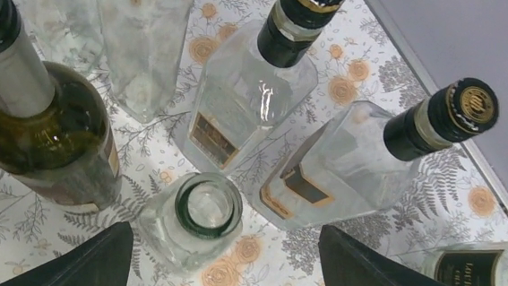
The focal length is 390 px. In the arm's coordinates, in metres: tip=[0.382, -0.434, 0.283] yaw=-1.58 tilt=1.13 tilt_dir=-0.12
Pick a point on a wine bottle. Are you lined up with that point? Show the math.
Wine bottle: pixel (42, 123)
Going straight down, the gripper lands at: (218, 236)
Offset right in the picture ≈ -0.086 m
Offset up in the picture ≈ 0.060 m
Picture right, in the arm's axes = (cos(yaw), sin(yaw)) = (cos(-1.58), sin(-1.58)) = (-0.009, -1.000)
Picture up, in the arm's axes = (-sin(yaw), cos(yaw)) = (1.000, -0.009)
Move = offset right * picture right + offset up * picture up = -0.086 * (-0.009, -1.000) + 0.060 * (1.000, -0.009) = (0.061, 0.085) m
Target = tip + move = (0.382, -0.434) + (0.061, 0.085) = (0.443, -0.349) m
Length of the move = sqrt(0.061^2 + 0.085^2) = 0.105 m
Lined up (within 0.02 m)? 0.105 >= 0.02, so no
